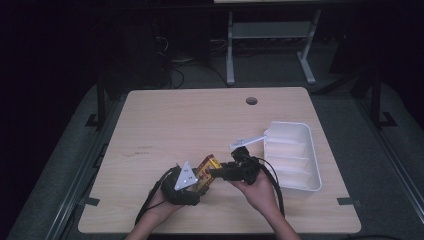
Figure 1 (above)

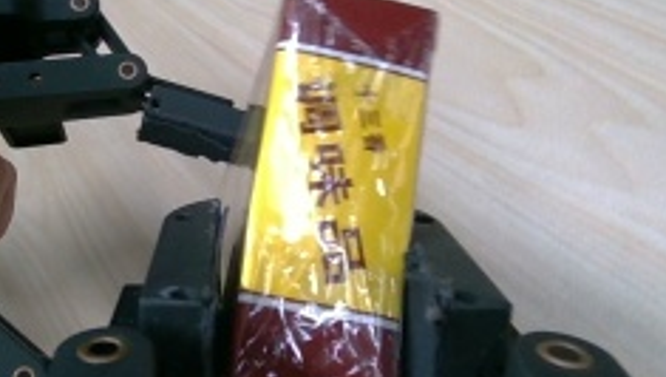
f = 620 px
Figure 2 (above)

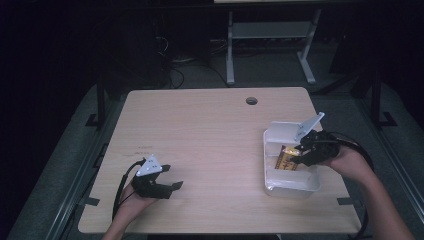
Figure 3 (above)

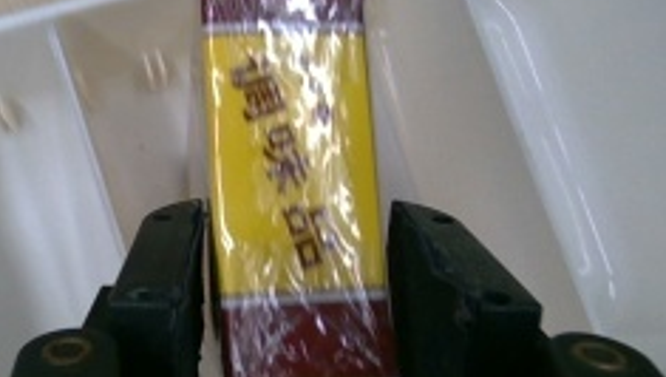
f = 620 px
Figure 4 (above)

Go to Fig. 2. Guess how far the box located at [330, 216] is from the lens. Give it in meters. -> Approximately 0.087 metres
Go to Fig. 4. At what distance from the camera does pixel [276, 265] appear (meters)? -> Approximately 0.090 metres
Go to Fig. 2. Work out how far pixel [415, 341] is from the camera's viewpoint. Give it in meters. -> Approximately 0.083 metres
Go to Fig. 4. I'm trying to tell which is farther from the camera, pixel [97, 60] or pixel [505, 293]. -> Pixel [97, 60]
